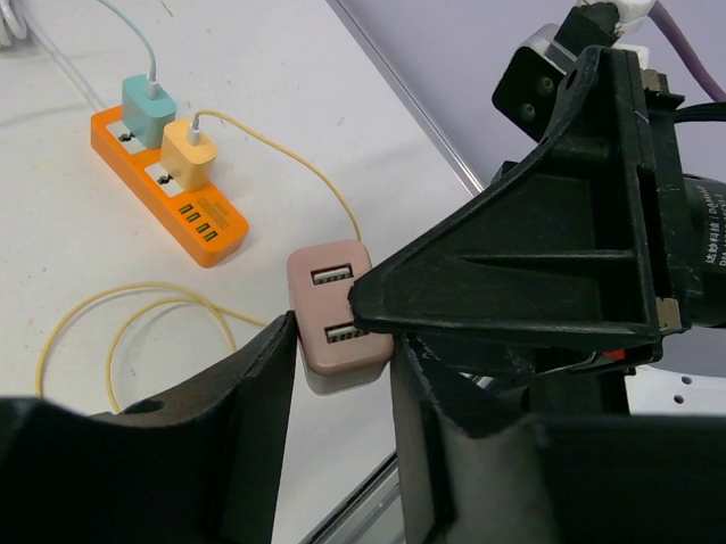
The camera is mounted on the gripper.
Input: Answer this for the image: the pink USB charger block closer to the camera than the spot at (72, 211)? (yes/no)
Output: Yes.
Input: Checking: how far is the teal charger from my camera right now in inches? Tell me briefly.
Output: I'd estimate 14.0 inches.
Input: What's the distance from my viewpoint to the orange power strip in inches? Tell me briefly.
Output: Somewhere near 14.9 inches.
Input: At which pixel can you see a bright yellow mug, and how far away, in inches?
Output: This photo doesn't show any bright yellow mug.
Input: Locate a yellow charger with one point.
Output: (188, 156)
